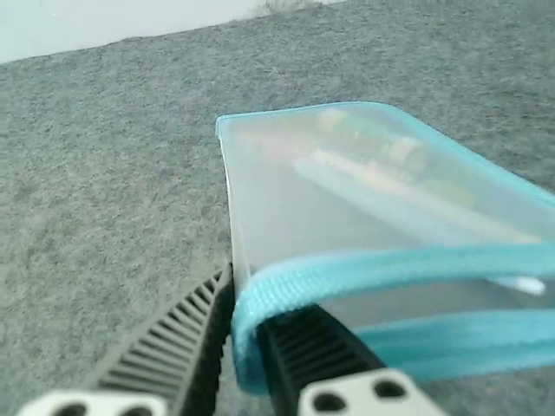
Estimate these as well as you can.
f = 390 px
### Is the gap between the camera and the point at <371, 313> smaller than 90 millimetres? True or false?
False.

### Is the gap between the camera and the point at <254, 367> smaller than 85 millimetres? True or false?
False.

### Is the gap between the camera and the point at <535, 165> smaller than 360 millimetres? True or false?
True.

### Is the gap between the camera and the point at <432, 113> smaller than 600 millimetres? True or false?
True.

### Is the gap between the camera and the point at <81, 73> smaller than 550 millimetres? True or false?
True.

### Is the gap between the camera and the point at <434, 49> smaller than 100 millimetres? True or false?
False.

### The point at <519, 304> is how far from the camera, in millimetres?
171 millimetres.

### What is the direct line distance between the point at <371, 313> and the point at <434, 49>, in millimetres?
238 millimetres.

